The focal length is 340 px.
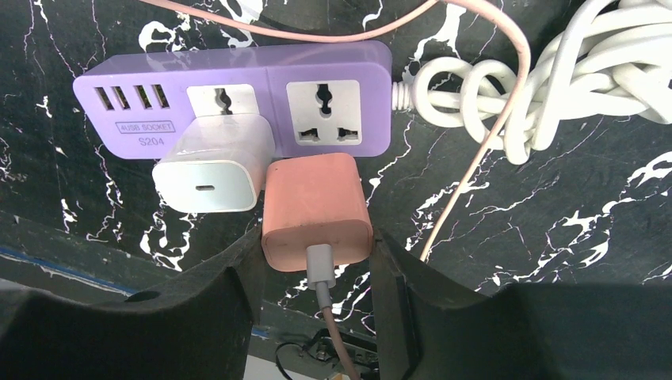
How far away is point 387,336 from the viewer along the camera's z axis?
0.10 m

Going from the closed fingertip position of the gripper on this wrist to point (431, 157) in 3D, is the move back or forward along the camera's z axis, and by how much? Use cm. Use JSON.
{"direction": "forward", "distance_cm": 5.9}

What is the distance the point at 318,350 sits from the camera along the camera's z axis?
376 mm

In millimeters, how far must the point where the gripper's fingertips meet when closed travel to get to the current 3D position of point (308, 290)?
176

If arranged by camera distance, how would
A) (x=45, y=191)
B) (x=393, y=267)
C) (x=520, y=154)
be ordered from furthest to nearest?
(x=45, y=191)
(x=520, y=154)
(x=393, y=267)

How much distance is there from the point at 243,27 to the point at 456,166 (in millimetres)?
142

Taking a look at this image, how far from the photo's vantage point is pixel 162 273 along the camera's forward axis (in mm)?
323

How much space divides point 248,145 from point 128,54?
0.10 meters

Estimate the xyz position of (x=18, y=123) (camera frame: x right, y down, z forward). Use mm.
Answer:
(-212, -47, 226)

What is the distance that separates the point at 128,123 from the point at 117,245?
167 mm

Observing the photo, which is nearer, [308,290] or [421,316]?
[421,316]

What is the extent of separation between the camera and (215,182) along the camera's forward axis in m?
0.14

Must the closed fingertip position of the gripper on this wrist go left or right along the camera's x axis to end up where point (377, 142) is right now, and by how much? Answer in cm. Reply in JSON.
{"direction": "right", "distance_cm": 2.8}

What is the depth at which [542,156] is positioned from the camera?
0.655ft

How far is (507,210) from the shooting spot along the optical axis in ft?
0.75

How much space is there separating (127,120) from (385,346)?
16.9 centimetres

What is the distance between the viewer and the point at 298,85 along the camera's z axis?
0.16 m

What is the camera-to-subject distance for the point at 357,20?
165mm

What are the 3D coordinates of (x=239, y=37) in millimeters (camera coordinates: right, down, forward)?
(-50, -80, 176)

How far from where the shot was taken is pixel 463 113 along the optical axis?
0.15m

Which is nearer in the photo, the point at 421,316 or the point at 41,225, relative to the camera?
the point at 421,316

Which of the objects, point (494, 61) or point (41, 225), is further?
point (41, 225)

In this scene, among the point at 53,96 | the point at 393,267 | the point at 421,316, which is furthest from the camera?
the point at 53,96

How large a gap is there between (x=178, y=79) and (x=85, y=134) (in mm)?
115

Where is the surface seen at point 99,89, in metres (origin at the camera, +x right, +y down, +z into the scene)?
(-0.119, -0.052, 0.170)

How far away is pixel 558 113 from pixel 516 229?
0.405 ft

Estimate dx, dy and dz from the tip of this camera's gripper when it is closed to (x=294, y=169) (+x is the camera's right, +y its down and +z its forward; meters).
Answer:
(-0.010, -0.028, 0.000)
